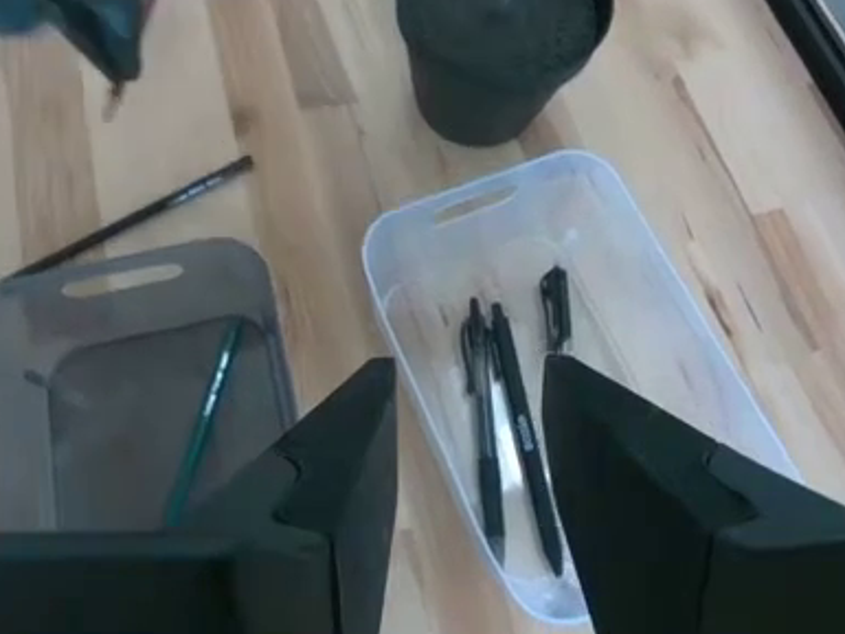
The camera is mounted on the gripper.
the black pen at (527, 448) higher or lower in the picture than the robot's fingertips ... lower
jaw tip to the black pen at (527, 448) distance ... 28.3 cm
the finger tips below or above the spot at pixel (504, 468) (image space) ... above
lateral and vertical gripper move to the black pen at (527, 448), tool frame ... right 5.5 cm, down 16.9 cm
